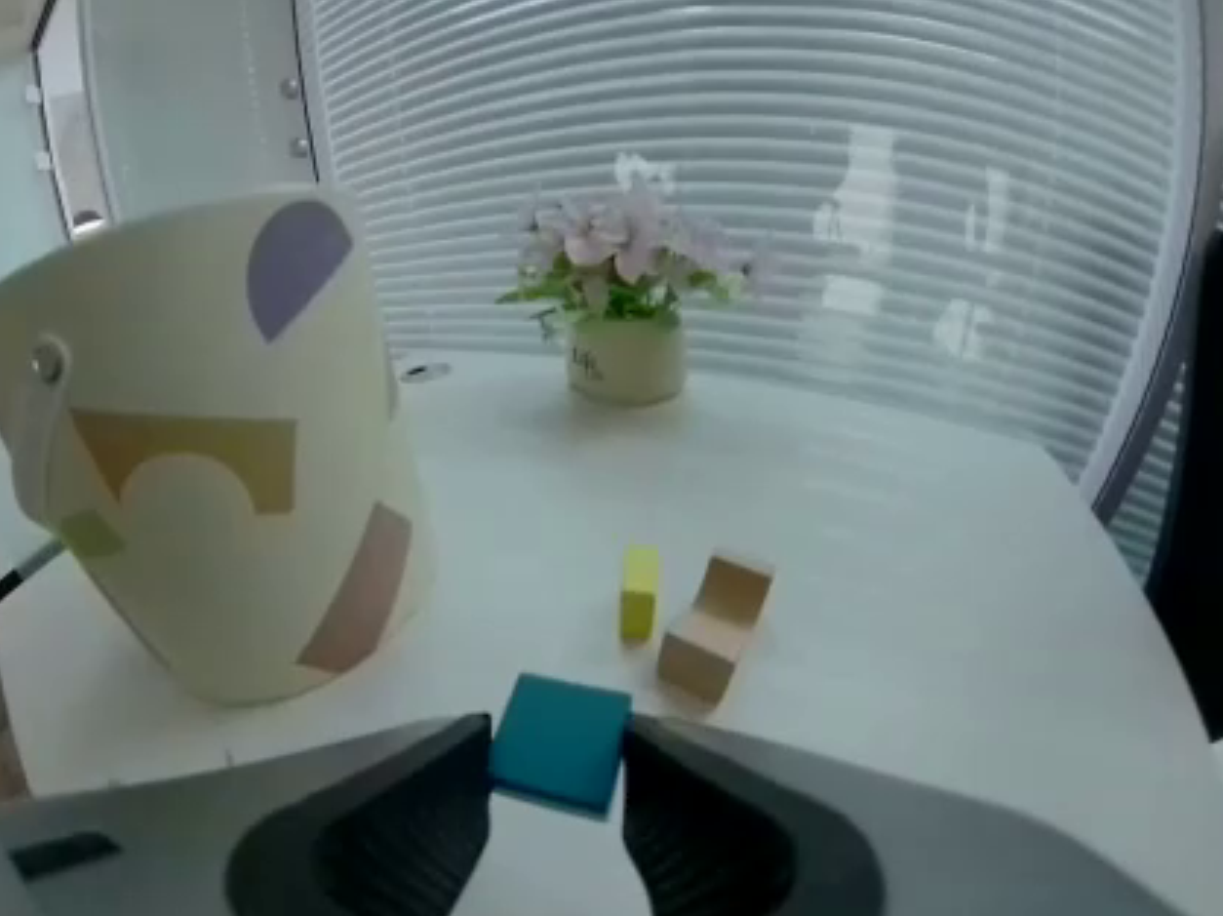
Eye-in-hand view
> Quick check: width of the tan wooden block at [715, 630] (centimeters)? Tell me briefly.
The width of the tan wooden block at [715, 630] is 2.8cm.
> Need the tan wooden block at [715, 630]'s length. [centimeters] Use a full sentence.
The overall length of the tan wooden block at [715, 630] works out to 6.2cm.
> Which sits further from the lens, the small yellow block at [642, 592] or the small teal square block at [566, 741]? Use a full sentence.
Of the small teal square block at [566, 741] and the small yellow block at [642, 592], the more distant from the viewpoint is the small yellow block.
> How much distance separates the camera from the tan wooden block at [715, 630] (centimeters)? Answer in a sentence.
The camera's distance to the tan wooden block at [715, 630] comes out to 16.9cm.
